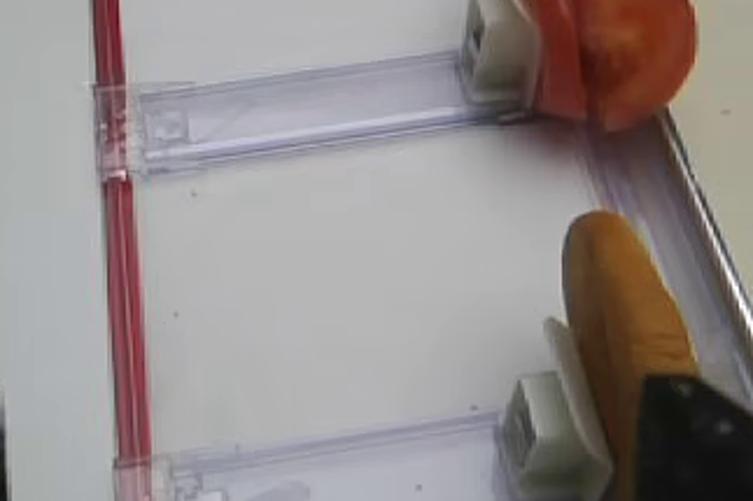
lens-to-red strip @ (127, 306) distance:
35.0 centimetres
the red strip @ (127, 306) offset left or right of the gripper:
5.6 centimetres left
